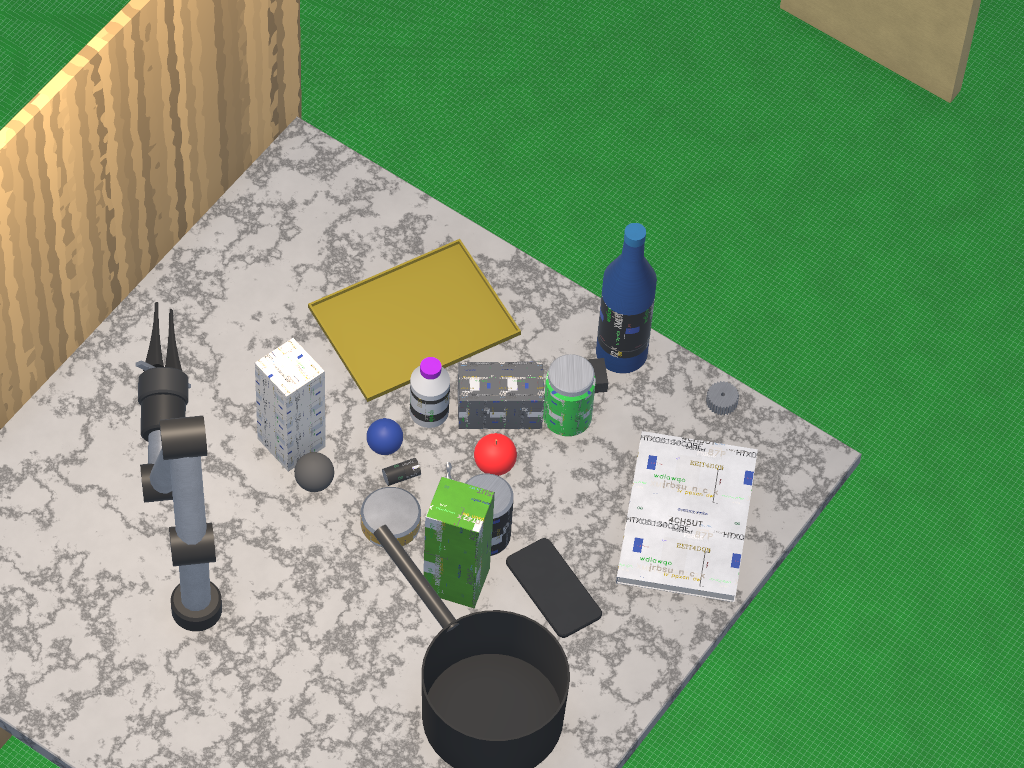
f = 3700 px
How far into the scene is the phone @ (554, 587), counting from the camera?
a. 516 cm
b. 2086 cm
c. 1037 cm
a.

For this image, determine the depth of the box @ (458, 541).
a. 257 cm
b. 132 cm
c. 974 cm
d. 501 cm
d.

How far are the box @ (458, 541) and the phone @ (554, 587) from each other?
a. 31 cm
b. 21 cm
b.

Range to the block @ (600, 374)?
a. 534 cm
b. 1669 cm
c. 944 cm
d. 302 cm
a.

